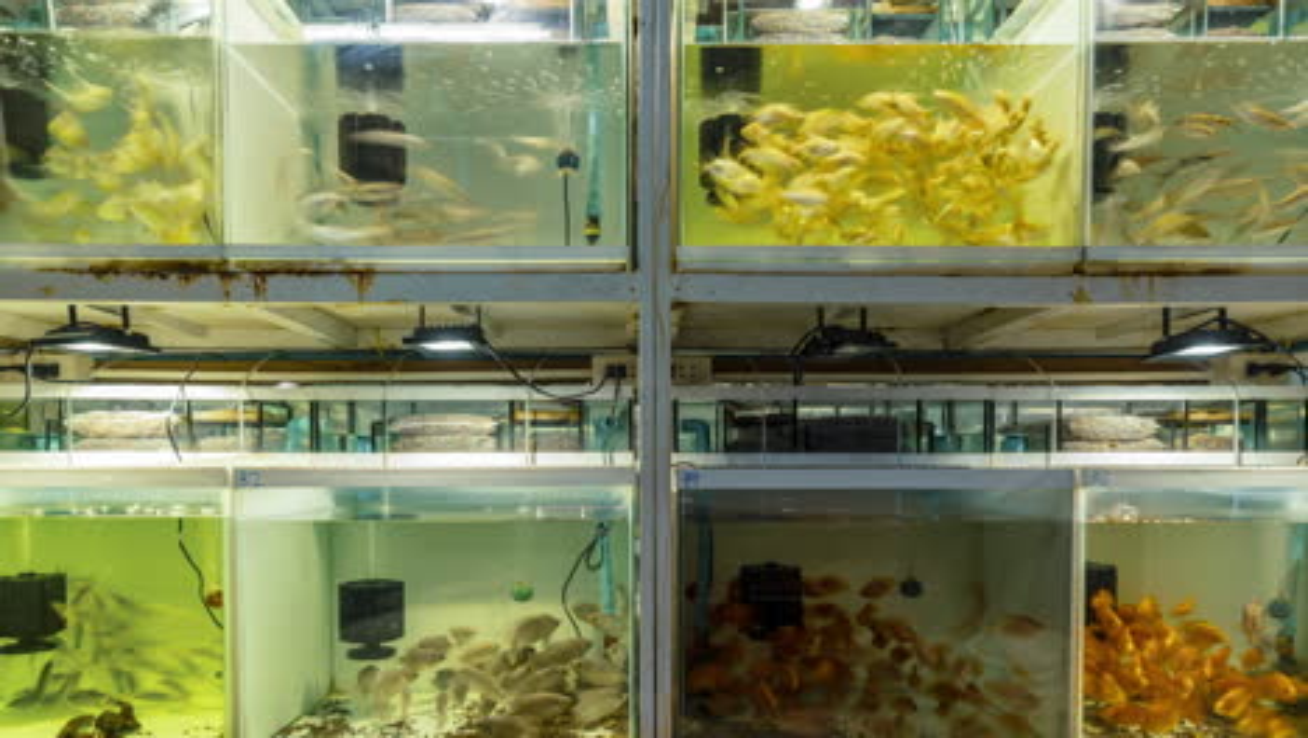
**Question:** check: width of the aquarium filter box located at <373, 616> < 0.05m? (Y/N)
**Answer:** N

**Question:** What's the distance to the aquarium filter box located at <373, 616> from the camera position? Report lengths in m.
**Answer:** 1.35

